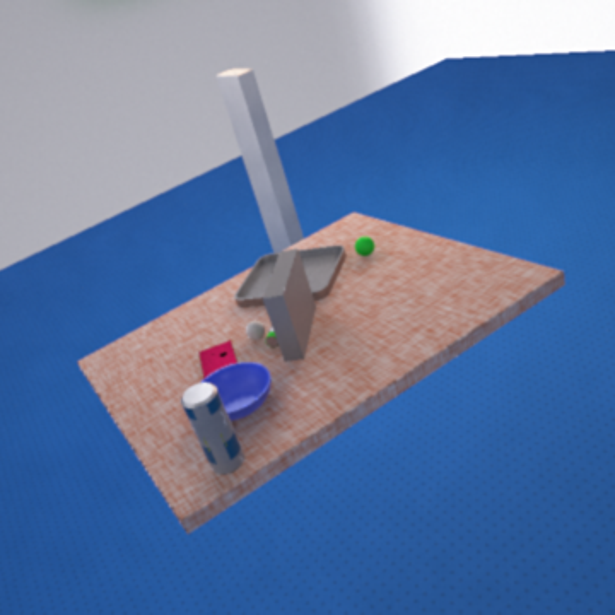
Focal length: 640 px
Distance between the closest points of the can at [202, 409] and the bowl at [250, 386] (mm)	41mm
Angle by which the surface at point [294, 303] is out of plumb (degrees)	1 degree
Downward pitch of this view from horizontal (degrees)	29 degrees
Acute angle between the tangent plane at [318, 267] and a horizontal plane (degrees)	0 degrees
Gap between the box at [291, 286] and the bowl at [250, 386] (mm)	58mm
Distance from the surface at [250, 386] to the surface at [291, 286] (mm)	188mm
